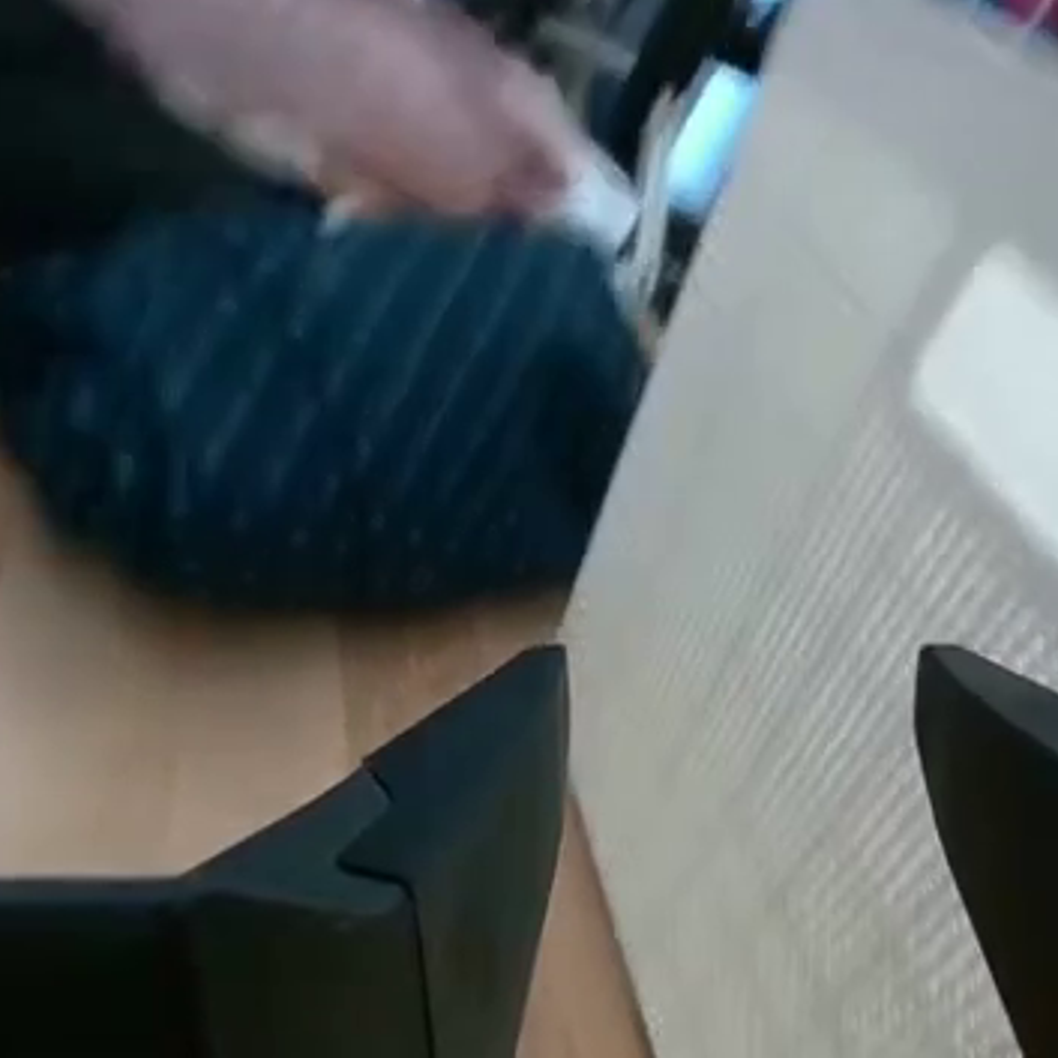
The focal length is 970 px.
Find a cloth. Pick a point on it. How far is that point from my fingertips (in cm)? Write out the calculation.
Where the fingertips would meet: pixel (736, 696), depth ≈ 11.0 cm
Cloth: pixel (310, 409), depth ≈ 25.7 cm
Forward = object depth - fingertip depth = 25.7 - 11.0 = 14.7 cm
Right of the fingertips ≈ -9.9 cm
Down from the fingertips ≈ -5.0 cm
Distance = √(forward² + right² + down²) = √(14.7² + (-9.9)² + (-5.0)²) = 18.4 cm
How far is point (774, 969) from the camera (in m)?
0.190
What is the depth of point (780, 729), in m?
0.189
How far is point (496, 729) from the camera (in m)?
0.082
